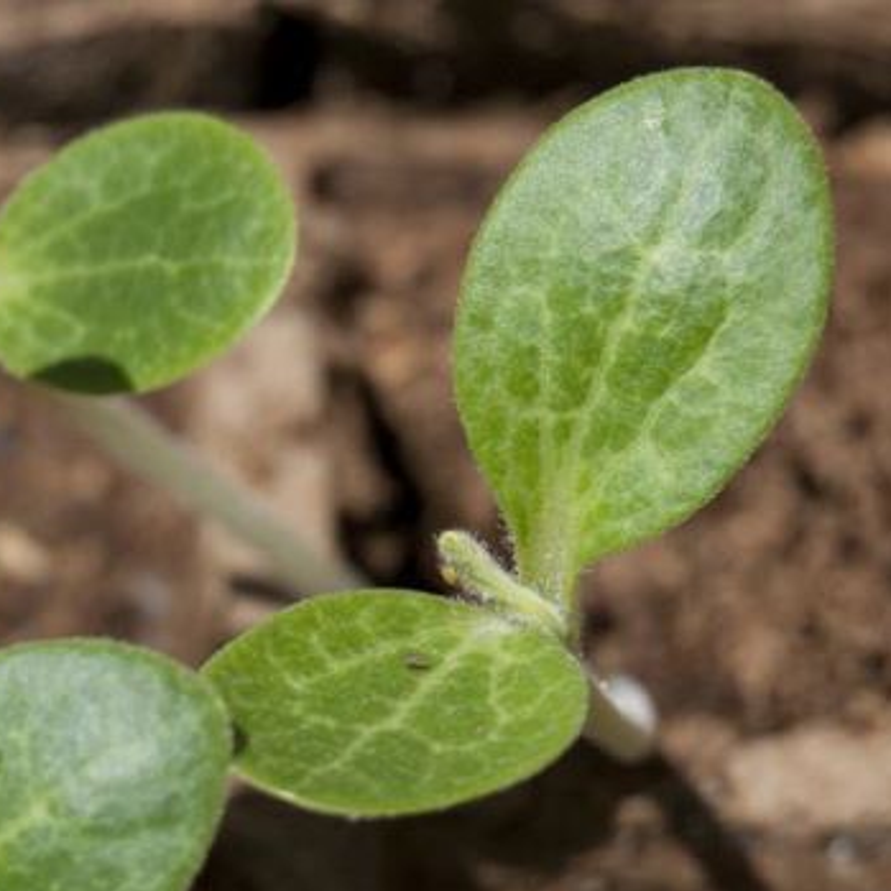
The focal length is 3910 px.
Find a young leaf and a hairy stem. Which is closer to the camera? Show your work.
Young leaf: pixel (639, 312), depth ≈ 31.1 cm
Hairy stem: pixel (167, 463), depth ≈ 36.9 cm
Comparison: 31.1 < 36.9
Closer: young leaf
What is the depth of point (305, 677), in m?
0.303
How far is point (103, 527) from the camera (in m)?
0.422
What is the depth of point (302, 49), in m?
0.458
